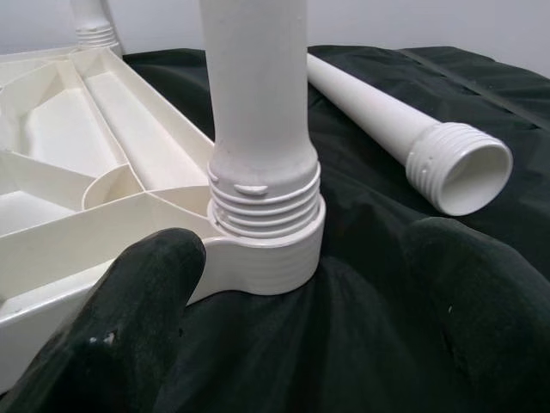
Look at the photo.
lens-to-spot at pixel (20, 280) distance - 153 millimeters
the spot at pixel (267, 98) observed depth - 116 millimeters
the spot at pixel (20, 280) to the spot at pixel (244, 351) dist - 105 millimeters
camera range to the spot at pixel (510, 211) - 202 millimeters
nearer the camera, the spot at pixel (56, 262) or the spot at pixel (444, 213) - the spot at pixel (56, 262)
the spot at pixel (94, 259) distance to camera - 166 millimeters
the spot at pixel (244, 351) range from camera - 140 millimeters
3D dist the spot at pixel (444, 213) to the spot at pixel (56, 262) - 199 millimeters
